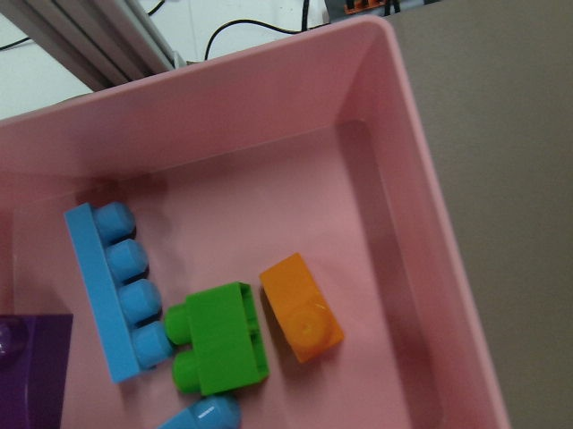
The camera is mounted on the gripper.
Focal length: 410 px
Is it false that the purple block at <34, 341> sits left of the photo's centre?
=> no
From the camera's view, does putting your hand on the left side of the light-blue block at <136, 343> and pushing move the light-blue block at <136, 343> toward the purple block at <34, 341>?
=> no
